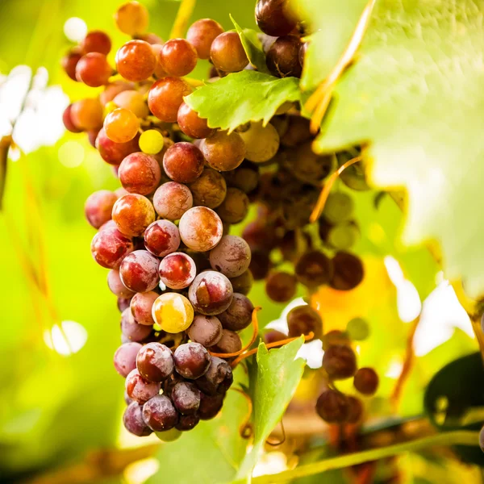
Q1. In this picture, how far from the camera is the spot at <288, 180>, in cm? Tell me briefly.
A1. 37 centimetres, roughly.

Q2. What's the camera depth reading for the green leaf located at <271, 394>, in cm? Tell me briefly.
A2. About 30 centimetres.

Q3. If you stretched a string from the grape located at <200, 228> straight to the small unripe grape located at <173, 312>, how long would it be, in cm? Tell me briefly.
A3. Roughly 3 centimetres.

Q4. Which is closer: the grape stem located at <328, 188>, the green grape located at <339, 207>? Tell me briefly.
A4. The grape stem, I think.

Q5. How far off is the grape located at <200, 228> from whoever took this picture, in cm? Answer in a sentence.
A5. It's about 30 centimetres away.

